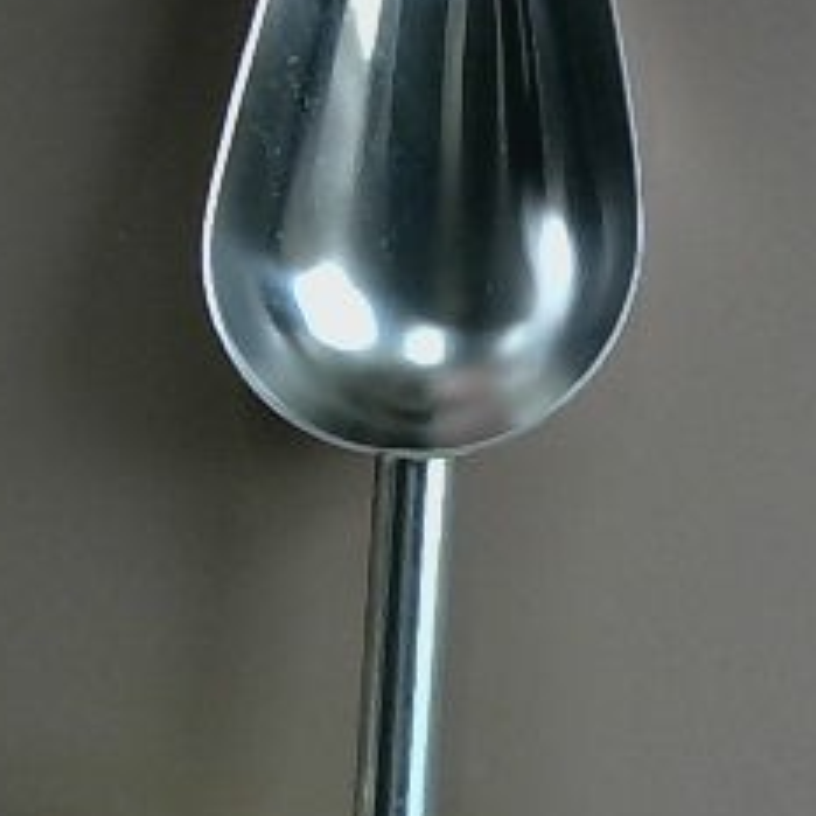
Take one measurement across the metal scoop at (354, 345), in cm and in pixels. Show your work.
True span ~ 8.1 cm
Edge pixels: (211, 312), (570, 395)
Span in the image = sqrt((570 - 211)**2 + (395 - 312)**2) = 368 px
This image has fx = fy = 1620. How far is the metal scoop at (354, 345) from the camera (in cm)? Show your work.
Distance from the camera = focal length * true span / span in the image = 1620 * 8.1 / 368 = 35.7 cm
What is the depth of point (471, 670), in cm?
40.4
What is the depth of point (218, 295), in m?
0.355
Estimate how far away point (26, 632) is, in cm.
40.9
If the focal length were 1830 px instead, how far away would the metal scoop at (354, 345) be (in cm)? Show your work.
Distance from the camera = focal length * true span / span in the image = 1830 * 8.1 / 368 = 40.3 cm
